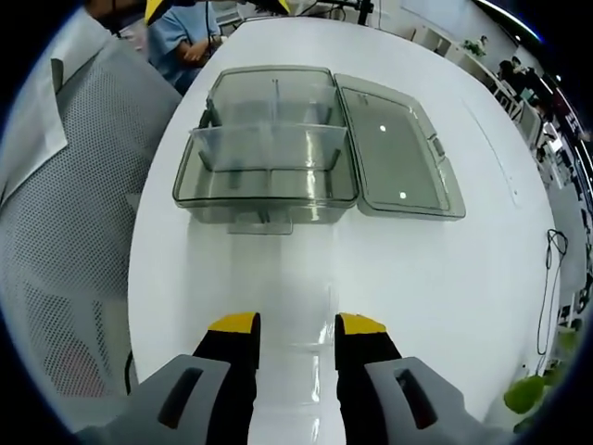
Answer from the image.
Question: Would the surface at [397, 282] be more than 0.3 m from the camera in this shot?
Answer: no

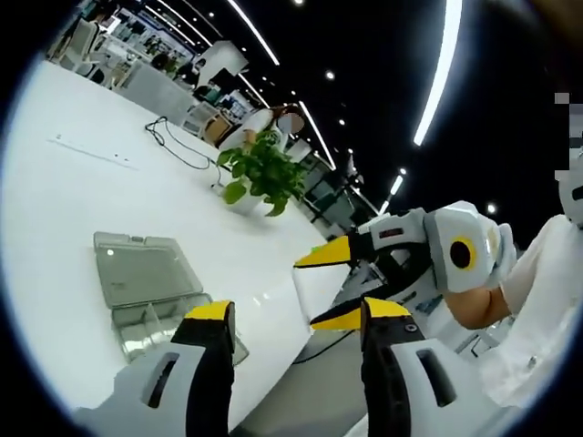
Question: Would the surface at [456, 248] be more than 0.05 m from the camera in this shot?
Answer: yes

